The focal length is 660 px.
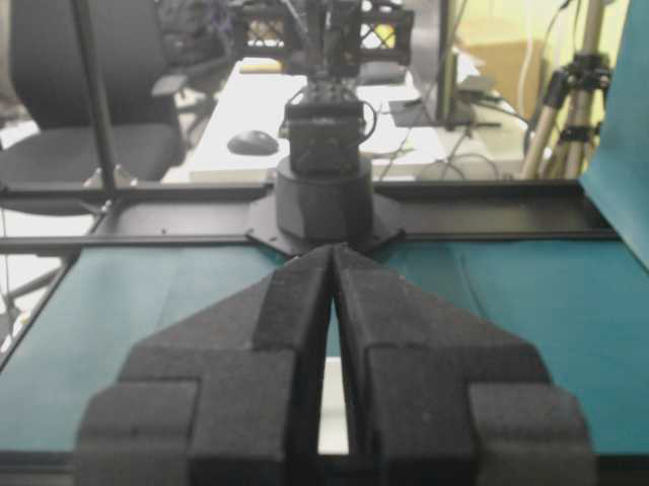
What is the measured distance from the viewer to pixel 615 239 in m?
0.797

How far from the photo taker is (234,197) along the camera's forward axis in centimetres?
92.6

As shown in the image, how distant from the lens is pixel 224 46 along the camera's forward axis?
2.589 m

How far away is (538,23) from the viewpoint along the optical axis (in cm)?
227.7

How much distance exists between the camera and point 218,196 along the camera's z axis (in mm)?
928

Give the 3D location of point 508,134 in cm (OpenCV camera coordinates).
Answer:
(36.4, -23.9, 122.3)

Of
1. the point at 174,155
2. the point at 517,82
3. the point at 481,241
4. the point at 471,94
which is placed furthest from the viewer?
the point at 517,82

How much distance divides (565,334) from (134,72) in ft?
5.074

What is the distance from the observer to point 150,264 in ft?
2.496

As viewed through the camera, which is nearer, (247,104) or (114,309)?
(114,309)

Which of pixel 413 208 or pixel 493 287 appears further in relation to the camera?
pixel 413 208

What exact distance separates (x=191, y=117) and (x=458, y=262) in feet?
7.235

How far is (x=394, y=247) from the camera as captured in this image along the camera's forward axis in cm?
78.4

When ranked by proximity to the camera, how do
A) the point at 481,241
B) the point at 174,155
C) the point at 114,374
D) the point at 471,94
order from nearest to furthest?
the point at 114,374, the point at 481,241, the point at 471,94, the point at 174,155

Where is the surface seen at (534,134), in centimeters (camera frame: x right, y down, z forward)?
(35.9, -20.7, 105.8)

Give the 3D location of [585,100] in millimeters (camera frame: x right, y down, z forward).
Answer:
(417, -247, 992)

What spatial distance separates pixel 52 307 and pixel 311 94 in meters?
0.372

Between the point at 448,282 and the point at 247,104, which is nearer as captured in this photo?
the point at 448,282

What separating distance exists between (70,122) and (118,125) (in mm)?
135

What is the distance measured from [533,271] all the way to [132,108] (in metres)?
1.463

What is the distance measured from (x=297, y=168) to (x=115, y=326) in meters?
0.278

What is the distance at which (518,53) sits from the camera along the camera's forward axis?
7.421 ft

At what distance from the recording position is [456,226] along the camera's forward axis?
32.80 inches
